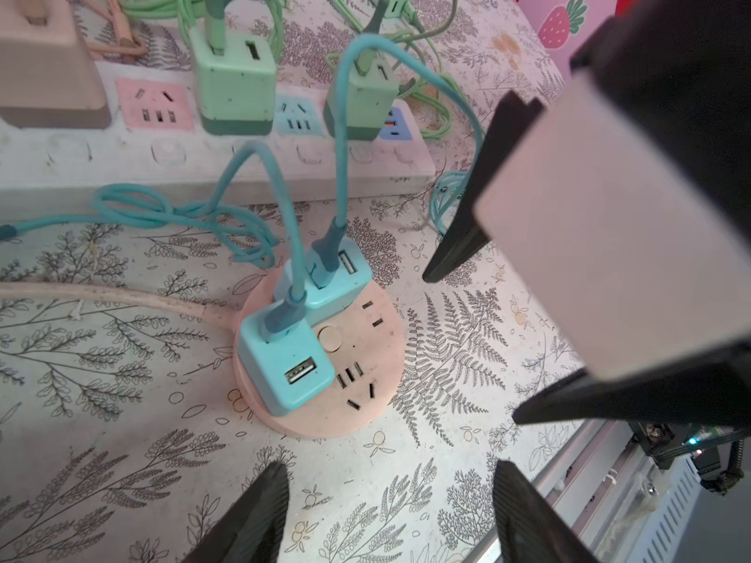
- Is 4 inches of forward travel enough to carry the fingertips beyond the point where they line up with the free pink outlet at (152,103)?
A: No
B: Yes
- A
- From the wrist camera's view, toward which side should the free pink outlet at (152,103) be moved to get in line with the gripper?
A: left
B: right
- B
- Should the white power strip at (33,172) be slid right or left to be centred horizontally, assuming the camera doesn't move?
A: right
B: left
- A
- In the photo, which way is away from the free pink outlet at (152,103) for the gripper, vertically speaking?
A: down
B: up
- A
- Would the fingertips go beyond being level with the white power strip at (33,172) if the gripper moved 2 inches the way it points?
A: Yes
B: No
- B
